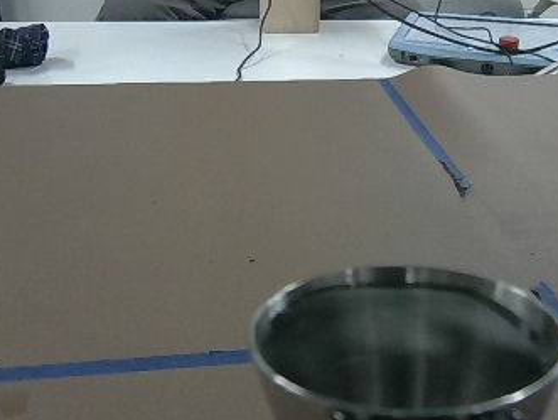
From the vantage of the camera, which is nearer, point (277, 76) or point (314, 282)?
point (314, 282)

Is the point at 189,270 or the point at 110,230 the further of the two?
the point at 110,230

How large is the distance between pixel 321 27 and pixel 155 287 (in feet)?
3.30

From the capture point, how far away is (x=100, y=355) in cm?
35.2

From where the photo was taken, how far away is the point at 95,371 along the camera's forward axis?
342 mm

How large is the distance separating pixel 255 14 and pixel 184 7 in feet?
0.69

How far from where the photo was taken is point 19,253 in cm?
43.3

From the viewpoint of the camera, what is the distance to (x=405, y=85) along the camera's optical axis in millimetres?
696

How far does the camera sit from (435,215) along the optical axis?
472 mm

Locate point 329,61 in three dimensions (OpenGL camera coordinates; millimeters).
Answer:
(74, 218, -1145)

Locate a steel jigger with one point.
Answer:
(408, 400)

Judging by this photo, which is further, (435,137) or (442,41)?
(442,41)

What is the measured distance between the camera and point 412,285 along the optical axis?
0.499ft

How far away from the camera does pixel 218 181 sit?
20.28 inches

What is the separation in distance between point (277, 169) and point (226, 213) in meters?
0.07

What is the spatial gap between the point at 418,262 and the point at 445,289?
272mm

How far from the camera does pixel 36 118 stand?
2.024ft

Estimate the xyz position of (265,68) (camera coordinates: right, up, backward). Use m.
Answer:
(-0.019, 0.202, -1.115)
